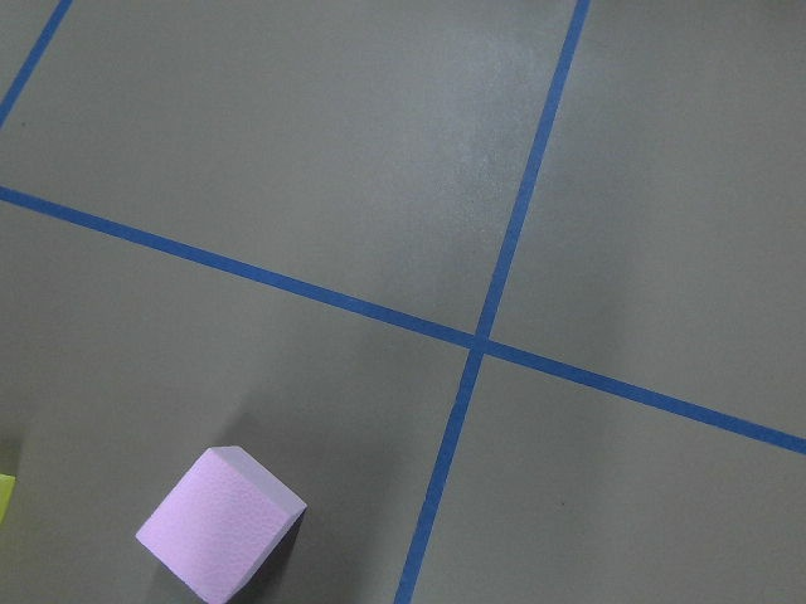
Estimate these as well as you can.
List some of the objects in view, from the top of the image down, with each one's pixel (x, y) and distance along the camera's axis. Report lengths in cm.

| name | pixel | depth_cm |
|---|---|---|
| yellow block | [6, 482] | 37.3 |
| pink foam cube | [223, 519] | 31.4 |

